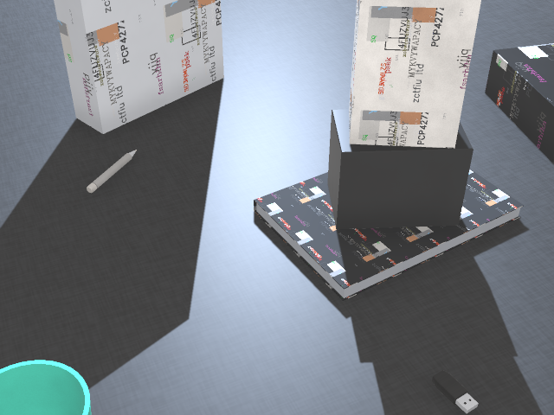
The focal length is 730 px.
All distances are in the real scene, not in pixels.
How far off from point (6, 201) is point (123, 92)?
0.193m

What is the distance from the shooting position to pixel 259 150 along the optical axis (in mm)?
852

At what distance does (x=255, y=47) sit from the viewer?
3.510 feet

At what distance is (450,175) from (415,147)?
0.046 meters

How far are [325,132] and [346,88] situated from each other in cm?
11.5

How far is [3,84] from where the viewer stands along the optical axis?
3.210 ft

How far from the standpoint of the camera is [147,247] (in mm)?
715

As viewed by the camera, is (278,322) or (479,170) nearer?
(278,322)

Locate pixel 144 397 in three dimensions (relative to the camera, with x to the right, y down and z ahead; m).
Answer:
(-0.103, 0.149, 0.574)

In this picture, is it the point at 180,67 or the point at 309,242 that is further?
the point at 180,67

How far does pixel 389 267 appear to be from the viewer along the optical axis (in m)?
0.671

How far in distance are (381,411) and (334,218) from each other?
8.57 inches

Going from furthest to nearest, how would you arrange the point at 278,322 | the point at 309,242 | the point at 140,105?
the point at 140,105 > the point at 309,242 > the point at 278,322

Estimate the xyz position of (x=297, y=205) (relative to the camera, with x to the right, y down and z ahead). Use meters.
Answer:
(0.021, -0.002, 0.744)

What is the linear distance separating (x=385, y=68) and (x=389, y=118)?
4.9 centimetres

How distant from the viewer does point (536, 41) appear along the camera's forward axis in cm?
108.6

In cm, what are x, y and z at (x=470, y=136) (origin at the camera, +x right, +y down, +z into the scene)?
(23.2, -8.5, 87.8)

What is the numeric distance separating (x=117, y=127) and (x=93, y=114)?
33mm

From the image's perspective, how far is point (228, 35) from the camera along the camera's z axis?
110.2 cm

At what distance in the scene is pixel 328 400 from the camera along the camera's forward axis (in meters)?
0.572

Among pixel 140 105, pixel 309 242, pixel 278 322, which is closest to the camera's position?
pixel 278 322

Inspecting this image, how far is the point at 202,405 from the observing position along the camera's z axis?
56.8 cm
